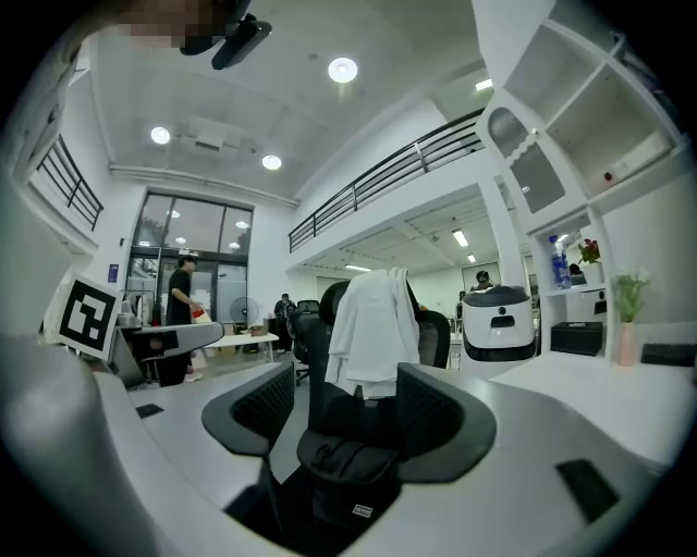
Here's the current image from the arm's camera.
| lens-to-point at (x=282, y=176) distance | 15 ft. |
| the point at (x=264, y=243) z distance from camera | 15 ft. |
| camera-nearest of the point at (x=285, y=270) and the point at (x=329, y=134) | The point at (x=329, y=134). |
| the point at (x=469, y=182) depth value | 5 ft. |
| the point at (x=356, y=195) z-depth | 10 ft. |
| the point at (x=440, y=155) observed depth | 6 ft. |
